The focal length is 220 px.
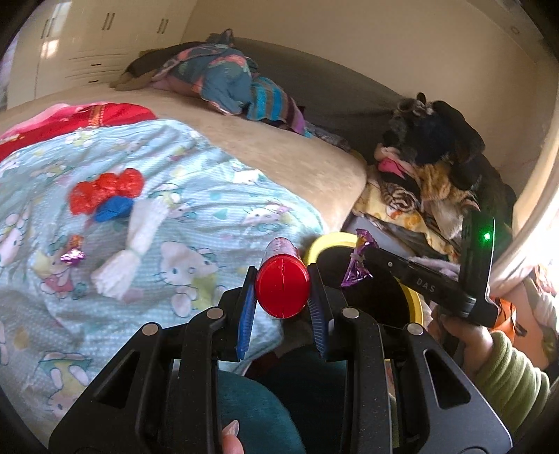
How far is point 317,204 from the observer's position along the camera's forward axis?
1.903ft

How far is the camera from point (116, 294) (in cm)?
16.9

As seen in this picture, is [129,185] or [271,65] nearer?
[129,185]

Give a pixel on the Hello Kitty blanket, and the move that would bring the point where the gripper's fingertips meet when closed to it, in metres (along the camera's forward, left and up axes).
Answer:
(210, 196), offset (0.259, 0.131, 0.084)

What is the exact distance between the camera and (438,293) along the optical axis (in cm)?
14.9

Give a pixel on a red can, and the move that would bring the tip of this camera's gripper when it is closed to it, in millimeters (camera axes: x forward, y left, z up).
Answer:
(282, 290), offset (-26, -2, 0)

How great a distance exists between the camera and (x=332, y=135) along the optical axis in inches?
54.82

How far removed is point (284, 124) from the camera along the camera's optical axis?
1147 mm

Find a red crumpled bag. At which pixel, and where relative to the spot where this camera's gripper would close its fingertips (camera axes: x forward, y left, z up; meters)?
(105,190), offset (0.125, 0.276, 0.085)

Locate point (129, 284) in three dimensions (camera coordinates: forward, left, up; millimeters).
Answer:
(188, 167, -69)

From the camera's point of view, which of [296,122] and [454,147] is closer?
[454,147]

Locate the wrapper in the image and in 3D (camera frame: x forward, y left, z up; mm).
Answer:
(358, 262), at (261, -102, -52)

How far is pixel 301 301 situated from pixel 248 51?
221.2 centimetres

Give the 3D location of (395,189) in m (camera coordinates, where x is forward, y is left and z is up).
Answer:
(0.955, -0.579, 0.164)

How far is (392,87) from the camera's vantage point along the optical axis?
4.382 feet

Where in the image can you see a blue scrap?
(114, 208)

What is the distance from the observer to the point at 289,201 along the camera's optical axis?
48.1 cm

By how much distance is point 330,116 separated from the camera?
145.7 centimetres

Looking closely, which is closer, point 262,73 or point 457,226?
point 457,226

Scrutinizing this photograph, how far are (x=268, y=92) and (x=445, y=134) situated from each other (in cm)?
99.2

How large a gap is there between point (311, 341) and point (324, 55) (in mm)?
2057

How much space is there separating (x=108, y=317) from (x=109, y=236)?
0.130m
